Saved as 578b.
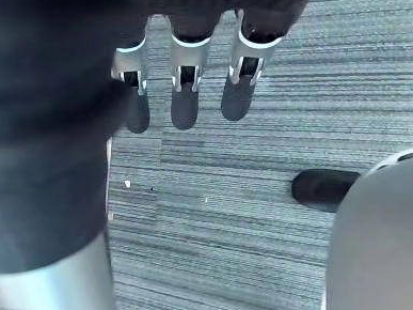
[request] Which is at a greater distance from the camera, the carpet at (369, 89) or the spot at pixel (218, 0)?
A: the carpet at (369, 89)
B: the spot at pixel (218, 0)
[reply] A
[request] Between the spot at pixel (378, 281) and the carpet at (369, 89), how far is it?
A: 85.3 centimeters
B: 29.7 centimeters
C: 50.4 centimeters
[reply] C
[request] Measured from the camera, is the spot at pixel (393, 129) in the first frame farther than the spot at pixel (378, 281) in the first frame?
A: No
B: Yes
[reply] B
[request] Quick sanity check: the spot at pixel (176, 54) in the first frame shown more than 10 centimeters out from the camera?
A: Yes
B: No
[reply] A
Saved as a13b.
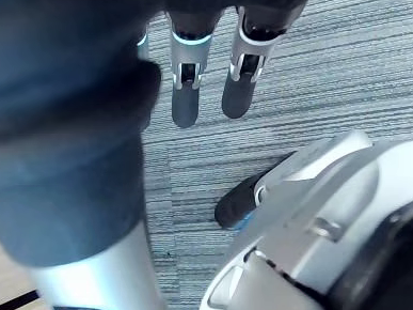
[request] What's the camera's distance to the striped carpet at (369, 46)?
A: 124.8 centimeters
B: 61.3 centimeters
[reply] B
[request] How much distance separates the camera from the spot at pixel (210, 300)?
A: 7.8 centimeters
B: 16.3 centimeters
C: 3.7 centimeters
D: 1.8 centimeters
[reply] B
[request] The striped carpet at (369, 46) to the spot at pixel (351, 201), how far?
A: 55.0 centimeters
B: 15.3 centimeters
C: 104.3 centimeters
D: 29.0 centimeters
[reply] A
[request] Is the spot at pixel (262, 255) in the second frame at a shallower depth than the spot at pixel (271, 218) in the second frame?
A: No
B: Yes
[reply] B
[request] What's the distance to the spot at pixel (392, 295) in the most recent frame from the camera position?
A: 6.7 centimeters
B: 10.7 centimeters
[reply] B
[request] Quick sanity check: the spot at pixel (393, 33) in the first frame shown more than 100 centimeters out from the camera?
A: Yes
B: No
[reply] B
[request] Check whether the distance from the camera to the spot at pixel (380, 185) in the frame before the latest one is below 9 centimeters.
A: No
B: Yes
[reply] A
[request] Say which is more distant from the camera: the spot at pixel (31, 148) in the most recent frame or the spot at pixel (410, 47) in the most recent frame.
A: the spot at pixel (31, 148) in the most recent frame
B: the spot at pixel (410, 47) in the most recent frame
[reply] B
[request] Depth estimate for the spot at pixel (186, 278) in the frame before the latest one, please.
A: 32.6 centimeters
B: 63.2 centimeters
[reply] B
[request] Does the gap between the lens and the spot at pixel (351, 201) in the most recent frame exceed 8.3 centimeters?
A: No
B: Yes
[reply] B
